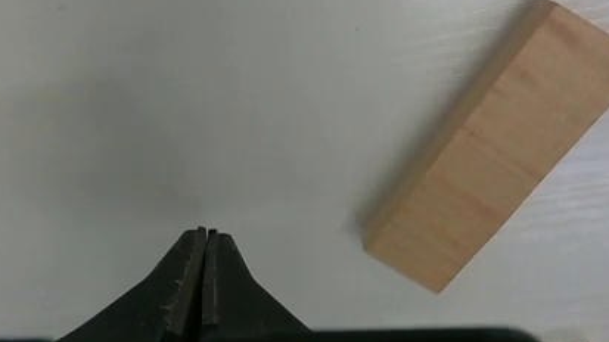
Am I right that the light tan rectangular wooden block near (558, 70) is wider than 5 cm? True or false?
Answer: False
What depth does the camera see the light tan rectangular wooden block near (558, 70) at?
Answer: I'd estimate 12.8 cm.
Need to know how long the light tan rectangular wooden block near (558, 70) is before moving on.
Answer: 7.4 cm, roughly.
